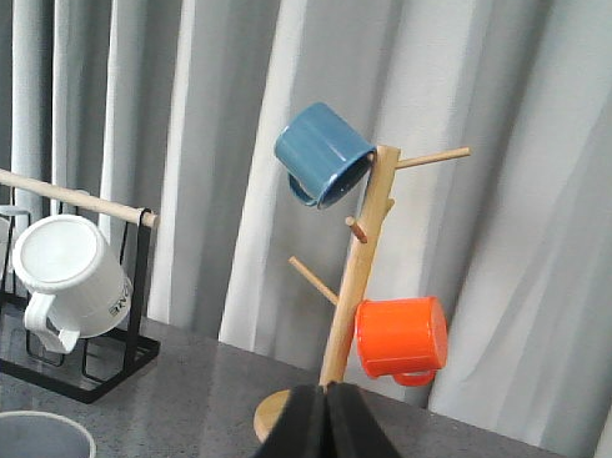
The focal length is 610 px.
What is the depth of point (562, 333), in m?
0.65
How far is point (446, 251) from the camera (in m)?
0.68
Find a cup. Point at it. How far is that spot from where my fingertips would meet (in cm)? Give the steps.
Where the fingertips would meet: at (338, 449), depth ≈ 11.7 cm
Cup: at (322, 152), depth ≈ 52.8 cm
Ahead = object depth − fingertip depth = 52.8 − 11.7 = 41.1 cm
Right of the fingertips ≈ -0.3 cm
Down from the fingertips ≈ -14.2 cm
Total distance = √(ahead² + right² + down²) = √(41.1² + (-0.3)² + (-14.2)²) = 43.5 cm
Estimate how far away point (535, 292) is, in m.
0.63
